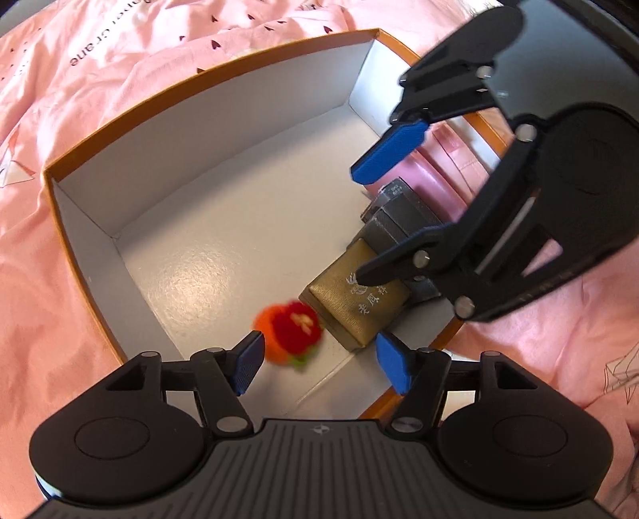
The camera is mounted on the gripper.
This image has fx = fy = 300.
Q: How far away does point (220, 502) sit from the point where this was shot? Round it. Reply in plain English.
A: Along the camera's viewing axis, point (220, 502) is 4 cm out.
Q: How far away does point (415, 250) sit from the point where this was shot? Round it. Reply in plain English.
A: Along the camera's viewing axis, point (415, 250) is 14 cm out.
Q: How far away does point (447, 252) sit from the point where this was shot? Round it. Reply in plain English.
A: Along the camera's viewing axis, point (447, 252) is 12 cm out.
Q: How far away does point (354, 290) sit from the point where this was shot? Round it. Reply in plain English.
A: Along the camera's viewing axis, point (354, 290) is 21 cm out.
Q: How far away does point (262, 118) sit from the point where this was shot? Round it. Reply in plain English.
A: Along the camera's viewing axis, point (262, 118) is 24 cm out.
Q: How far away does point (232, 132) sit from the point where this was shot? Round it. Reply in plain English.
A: Along the camera's viewing axis, point (232, 132) is 23 cm out.
